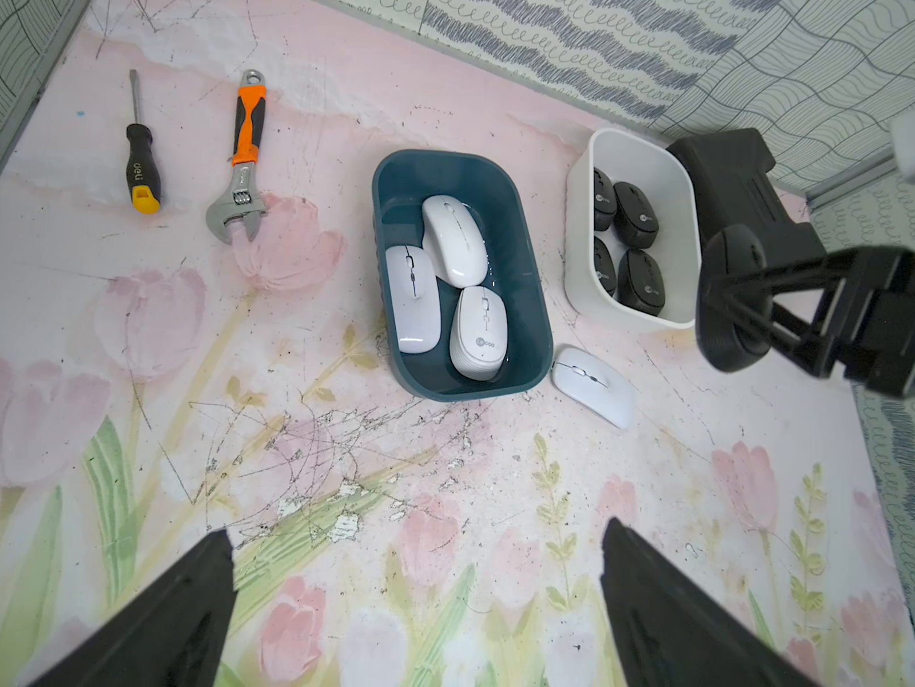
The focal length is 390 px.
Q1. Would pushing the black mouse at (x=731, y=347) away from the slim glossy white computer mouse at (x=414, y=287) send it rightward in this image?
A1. Yes.

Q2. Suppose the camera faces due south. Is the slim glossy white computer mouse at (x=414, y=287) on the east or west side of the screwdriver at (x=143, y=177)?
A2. West.

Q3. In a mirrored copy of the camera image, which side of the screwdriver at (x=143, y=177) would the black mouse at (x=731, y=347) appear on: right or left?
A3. Left.

